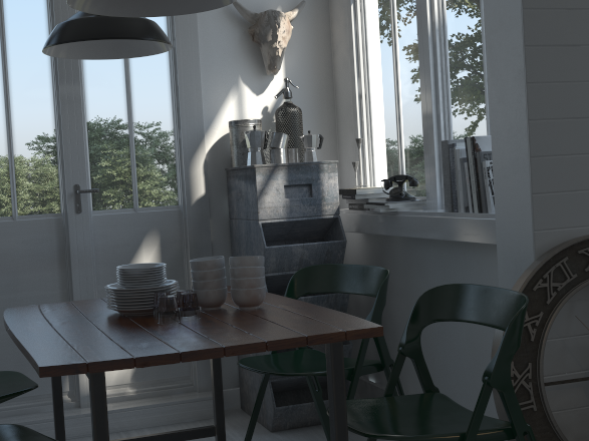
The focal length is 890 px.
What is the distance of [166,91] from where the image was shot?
551 cm

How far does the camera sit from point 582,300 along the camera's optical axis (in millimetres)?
3695

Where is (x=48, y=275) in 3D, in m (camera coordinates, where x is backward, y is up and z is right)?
(-5.27, -0.33, -1.47)

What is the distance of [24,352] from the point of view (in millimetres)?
2958

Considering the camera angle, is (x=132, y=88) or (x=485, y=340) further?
(x=132, y=88)

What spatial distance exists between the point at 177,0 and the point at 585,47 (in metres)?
1.68

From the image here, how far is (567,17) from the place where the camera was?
11.9 feet

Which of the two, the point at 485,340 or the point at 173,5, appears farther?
the point at 485,340

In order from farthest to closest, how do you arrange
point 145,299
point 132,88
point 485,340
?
point 132,88
point 485,340
point 145,299

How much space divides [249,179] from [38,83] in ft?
4.59

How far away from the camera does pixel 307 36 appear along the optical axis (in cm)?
576

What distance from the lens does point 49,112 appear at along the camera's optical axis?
5.27 m

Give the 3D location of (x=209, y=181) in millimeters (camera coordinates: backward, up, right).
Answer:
(-5555, 242, -535)

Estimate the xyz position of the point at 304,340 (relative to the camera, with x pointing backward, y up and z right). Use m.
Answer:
(-2.81, -0.38, 0.03)

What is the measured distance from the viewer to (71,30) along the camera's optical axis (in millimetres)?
4177

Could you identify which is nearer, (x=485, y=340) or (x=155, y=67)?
(x=485, y=340)

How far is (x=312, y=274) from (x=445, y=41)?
4.52 ft

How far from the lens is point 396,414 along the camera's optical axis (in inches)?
125

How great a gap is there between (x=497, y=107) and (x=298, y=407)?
2.14 m

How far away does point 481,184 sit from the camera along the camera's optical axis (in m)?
4.02

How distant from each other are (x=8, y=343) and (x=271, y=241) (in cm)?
166

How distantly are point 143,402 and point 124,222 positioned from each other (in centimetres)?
110

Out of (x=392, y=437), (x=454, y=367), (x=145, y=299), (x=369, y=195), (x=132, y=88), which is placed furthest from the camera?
(x=132, y=88)
